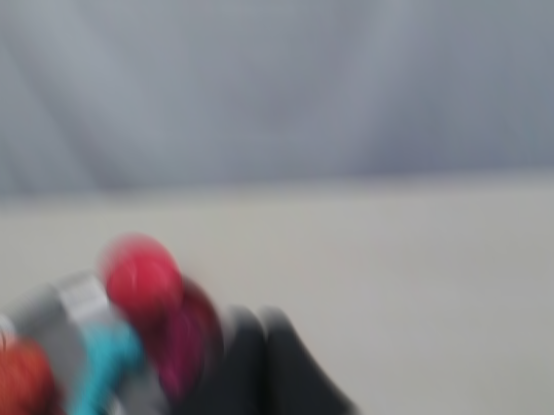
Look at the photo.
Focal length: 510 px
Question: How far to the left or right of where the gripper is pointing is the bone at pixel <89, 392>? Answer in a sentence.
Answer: The horizontal offset in the image from the tool tip to the bone at pixel <89, 392> is 14.1 cm to the left.

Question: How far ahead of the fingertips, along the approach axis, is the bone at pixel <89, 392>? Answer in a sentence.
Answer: Measured along the approach axis, the fingertips are short of the bone at pixel <89, 392> by 27.6 cm.

